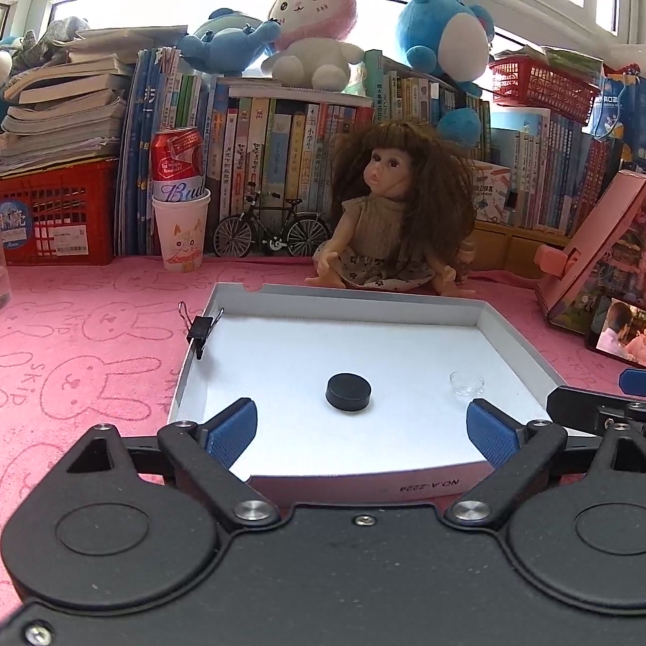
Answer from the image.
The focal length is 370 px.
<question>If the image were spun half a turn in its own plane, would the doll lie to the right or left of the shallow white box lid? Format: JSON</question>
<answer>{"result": "left"}</answer>
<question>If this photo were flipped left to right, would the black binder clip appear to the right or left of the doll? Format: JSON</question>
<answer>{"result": "right"}</answer>
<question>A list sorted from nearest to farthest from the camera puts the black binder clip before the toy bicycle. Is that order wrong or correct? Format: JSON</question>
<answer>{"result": "correct"}</answer>
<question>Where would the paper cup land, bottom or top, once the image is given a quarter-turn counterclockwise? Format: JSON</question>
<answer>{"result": "bottom"}</answer>
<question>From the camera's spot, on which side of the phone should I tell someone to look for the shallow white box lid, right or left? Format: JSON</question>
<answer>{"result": "left"}</answer>
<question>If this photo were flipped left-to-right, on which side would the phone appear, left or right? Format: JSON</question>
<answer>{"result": "left"}</answer>
